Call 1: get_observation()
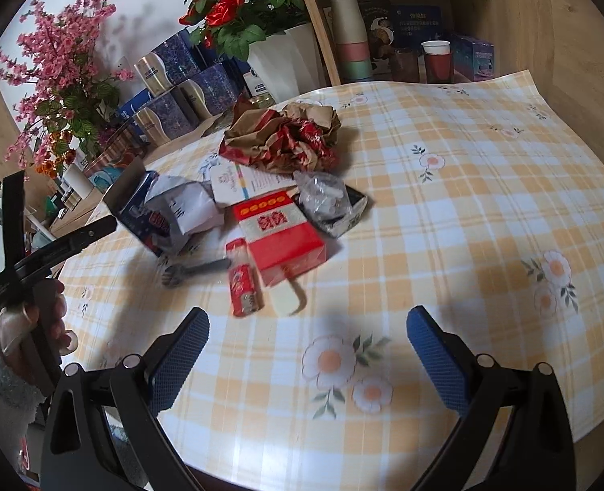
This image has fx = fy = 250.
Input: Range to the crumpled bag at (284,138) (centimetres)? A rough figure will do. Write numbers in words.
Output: twenty-three centimetres
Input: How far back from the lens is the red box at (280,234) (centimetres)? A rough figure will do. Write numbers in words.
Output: twenty centimetres
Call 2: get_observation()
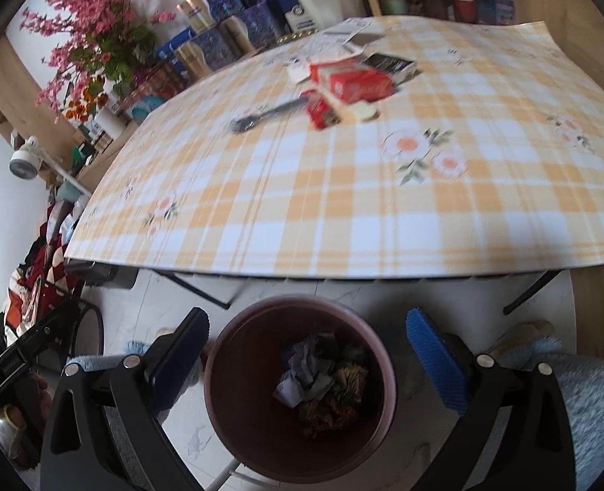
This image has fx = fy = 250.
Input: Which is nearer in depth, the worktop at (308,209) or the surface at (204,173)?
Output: the worktop at (308,209)
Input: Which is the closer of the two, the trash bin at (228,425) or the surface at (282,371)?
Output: the trash bin at (228,425)
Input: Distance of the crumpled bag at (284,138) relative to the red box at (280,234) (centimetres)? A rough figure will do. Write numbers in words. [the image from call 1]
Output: ten centimetres
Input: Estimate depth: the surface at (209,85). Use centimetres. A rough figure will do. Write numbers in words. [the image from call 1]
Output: sixty-one centimetres
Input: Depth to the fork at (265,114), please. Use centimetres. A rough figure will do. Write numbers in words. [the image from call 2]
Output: twenty-six centimetres
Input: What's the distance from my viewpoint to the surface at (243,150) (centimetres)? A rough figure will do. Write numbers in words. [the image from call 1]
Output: twenty-two centimetres
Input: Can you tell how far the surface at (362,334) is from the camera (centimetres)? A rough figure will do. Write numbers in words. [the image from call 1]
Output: sixteen centimetres
